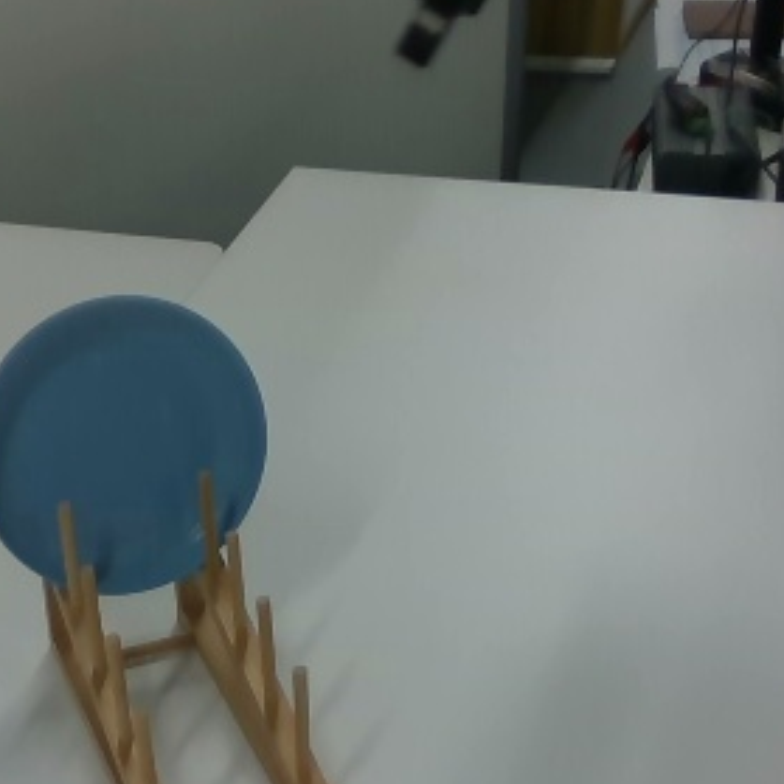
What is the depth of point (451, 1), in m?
0.960
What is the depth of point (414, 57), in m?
1.006
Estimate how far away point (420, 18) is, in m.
0.989
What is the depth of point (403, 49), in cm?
100.6
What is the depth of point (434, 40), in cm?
100.0
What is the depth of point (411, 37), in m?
0.998
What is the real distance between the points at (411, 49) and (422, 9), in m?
0.024
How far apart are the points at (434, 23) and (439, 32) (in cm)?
1.0
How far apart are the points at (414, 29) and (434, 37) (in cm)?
1.3
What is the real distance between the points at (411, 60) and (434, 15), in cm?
3.5
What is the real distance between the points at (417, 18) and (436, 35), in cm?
1.6
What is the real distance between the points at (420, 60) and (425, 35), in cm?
1.6
